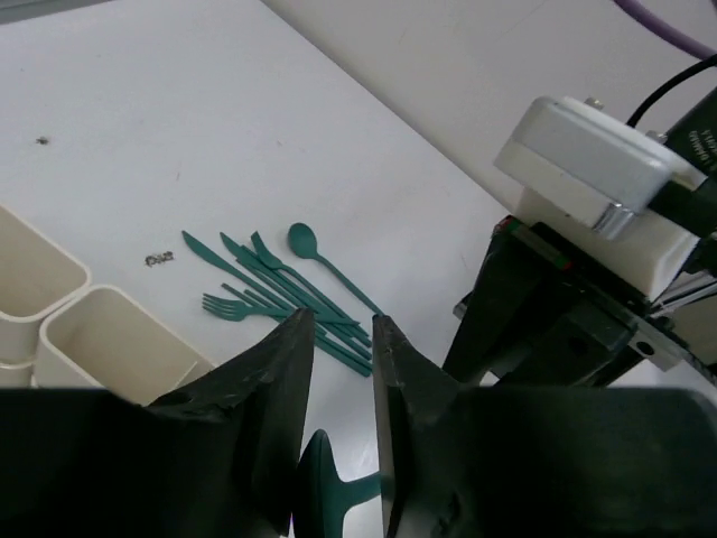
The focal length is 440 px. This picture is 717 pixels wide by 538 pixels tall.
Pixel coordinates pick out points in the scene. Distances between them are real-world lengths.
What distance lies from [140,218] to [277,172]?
0.196 meters

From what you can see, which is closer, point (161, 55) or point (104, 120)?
point (104, 120)

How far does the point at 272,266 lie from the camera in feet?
1.644

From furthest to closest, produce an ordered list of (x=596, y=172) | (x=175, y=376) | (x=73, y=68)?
(x=73, y=68), (x=175, y=376), (x=596, y=172)

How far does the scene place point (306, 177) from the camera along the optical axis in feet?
2.009

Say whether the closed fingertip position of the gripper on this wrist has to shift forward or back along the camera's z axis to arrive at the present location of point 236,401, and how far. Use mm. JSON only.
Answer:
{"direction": "back", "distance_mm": 78}

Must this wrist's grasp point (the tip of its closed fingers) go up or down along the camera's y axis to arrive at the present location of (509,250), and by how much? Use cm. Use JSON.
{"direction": "up", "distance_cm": 2.5}

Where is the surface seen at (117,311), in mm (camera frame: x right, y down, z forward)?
(-127, 20, 230)

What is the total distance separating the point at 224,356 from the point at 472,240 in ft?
1.553

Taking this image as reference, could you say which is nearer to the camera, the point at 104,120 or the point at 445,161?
the point at 104,120

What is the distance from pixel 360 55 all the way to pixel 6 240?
28.05 inches

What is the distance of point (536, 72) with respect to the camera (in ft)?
2.317

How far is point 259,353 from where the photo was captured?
0.103 metres

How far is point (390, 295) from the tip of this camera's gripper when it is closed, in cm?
43.1

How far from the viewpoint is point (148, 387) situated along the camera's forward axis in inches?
9.97

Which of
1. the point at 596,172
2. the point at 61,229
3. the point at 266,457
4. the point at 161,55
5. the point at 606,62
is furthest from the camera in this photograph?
the point at 606,62

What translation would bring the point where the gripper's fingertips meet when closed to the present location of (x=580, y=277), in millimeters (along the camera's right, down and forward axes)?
(88, -15, 11)

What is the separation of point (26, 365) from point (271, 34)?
713mm

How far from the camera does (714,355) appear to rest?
0.855m

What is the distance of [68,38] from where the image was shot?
0.525 meters

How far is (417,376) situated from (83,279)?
203 millimetres

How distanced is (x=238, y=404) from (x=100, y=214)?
0.439 meters

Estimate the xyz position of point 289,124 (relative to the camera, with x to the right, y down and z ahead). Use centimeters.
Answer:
(-10.2, -22.0, 65.4)

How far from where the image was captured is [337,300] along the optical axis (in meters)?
0.529

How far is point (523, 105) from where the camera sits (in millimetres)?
745

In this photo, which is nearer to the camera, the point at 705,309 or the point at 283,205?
the point at 283,205

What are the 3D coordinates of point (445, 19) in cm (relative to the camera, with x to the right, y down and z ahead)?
(14.1, -41.3, 71.1)
